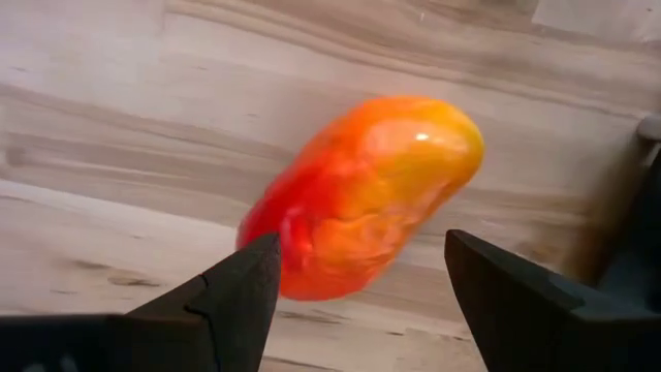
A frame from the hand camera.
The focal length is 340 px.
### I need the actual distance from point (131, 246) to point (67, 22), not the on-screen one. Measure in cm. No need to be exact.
12

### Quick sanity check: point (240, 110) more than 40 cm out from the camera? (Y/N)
N

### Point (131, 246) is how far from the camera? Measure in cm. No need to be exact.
20

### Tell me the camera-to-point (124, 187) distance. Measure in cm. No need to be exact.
19

